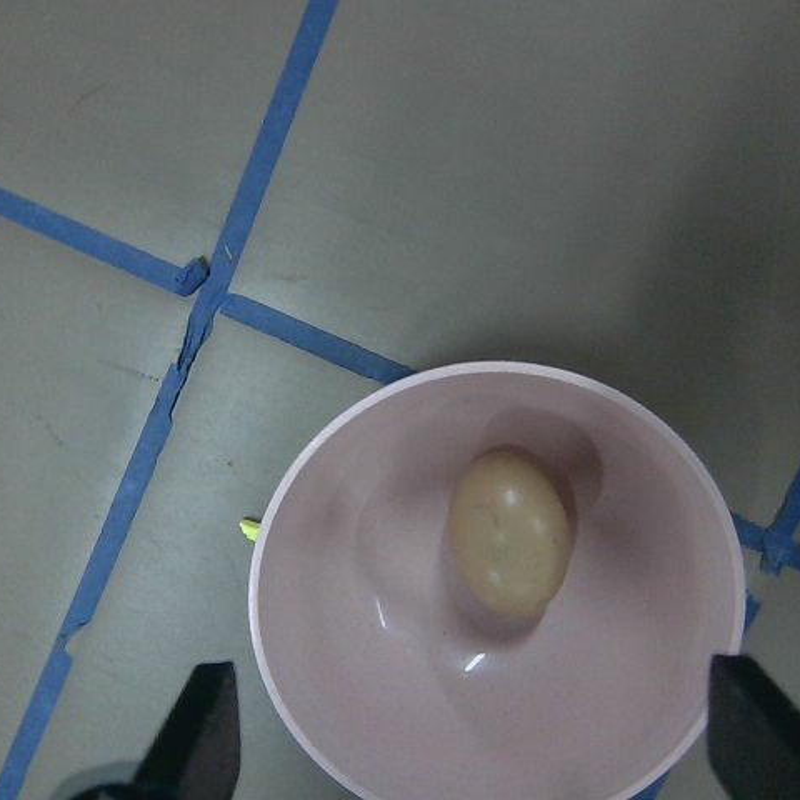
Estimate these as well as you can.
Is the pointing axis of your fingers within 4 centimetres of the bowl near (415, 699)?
nope
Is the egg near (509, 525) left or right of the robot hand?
From what I can see, right.
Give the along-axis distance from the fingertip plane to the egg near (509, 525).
Approx. 9.9 centimetres.
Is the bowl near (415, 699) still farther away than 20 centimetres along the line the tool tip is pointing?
nope
